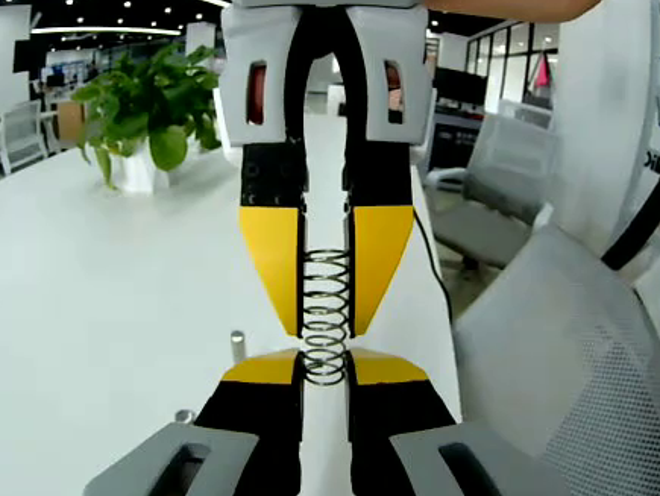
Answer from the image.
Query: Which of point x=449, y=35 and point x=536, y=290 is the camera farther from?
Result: My answer is point x=449, y=35.
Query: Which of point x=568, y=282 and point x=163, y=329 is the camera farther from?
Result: My answer is point x=163, y=329.
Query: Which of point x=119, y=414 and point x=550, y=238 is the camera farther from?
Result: My answer is point x=550, y=238.
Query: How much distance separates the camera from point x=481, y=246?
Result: Close to 1191 mm.
